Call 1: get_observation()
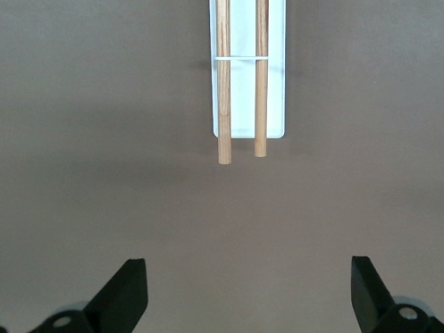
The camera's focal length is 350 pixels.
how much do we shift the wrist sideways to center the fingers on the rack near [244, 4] Left by 0.030 m
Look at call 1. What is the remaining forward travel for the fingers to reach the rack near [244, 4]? 0.336 m
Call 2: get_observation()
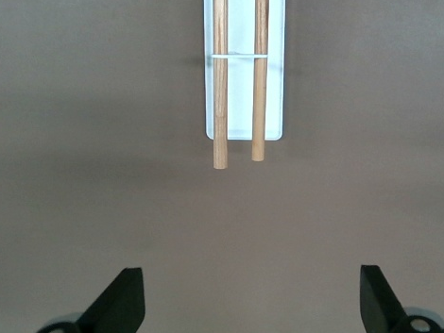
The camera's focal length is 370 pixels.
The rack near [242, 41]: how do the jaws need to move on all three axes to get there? Left by 0.036 m; up by 0.157 m; forward by 0.333 m
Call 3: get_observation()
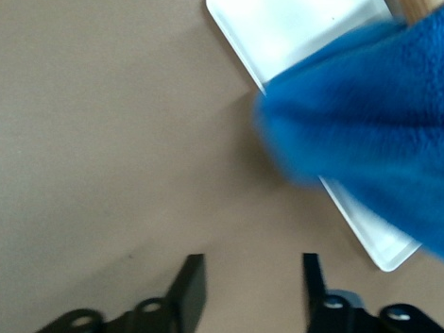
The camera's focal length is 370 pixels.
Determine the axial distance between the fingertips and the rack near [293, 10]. 0.083 m
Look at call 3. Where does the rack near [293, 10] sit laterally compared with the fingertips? Right by 0.021 m
